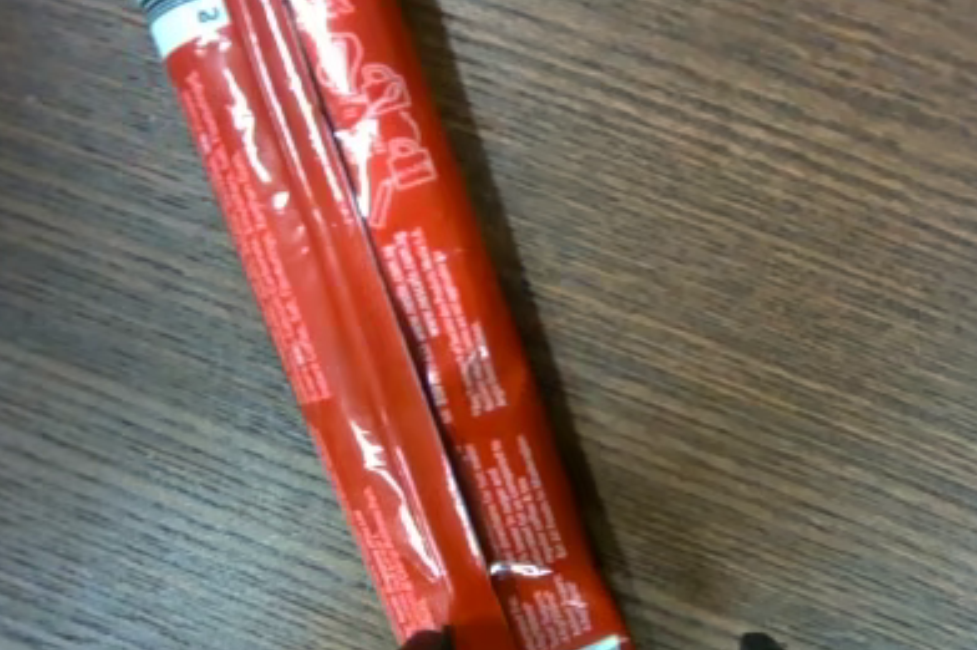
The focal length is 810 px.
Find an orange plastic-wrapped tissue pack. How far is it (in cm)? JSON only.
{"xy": [287, 53], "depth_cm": 9.0}
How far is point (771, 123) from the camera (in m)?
0.093
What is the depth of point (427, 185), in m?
0.092
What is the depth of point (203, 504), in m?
0.114
